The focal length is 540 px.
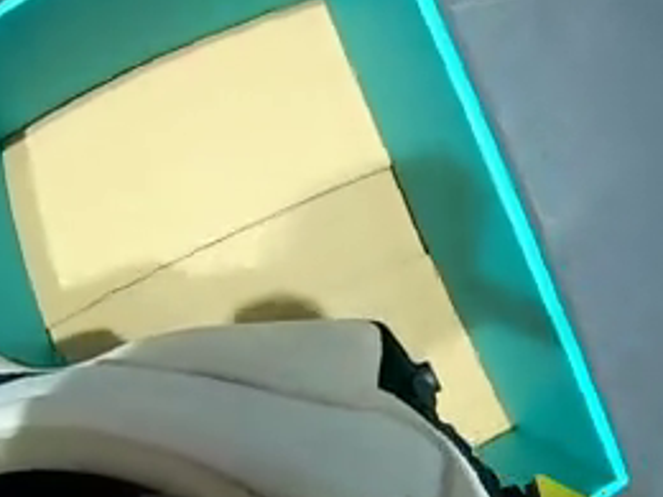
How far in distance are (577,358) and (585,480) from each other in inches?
2.93

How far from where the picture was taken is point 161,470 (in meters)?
0.08

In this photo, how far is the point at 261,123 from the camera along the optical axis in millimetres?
371

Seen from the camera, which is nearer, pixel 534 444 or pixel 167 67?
pixel 534 444

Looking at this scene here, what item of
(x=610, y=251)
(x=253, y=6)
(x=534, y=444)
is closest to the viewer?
(x=534, y=444)

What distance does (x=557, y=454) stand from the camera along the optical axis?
0.953 feet

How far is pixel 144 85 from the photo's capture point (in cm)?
36.9

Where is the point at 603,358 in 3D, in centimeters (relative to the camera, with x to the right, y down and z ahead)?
(21.1, 8.7, 38.1)

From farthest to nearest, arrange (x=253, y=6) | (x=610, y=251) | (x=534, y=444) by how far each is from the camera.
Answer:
(x=610, y=251), (x=253, y=6), (x=534, y=444)

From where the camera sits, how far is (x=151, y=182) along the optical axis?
36.5 cm

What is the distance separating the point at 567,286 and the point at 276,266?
21.7 cm

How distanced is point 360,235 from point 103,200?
187 millimetres

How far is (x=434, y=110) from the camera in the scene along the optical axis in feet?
0.90

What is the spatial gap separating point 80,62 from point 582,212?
1.265ft

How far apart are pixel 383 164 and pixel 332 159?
36 millimetres

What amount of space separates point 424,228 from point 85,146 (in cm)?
25.3

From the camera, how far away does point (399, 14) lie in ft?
0.89

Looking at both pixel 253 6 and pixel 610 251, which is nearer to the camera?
pixel 253 6

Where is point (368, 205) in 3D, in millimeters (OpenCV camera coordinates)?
(25, -30, 372)

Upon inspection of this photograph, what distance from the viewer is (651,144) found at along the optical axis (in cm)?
39.6

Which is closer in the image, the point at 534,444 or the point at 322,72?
the point at 534,444

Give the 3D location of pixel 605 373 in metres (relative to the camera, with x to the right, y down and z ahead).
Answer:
(0.214, 0.099, 0.380)

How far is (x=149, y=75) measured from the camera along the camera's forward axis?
369 millimetres
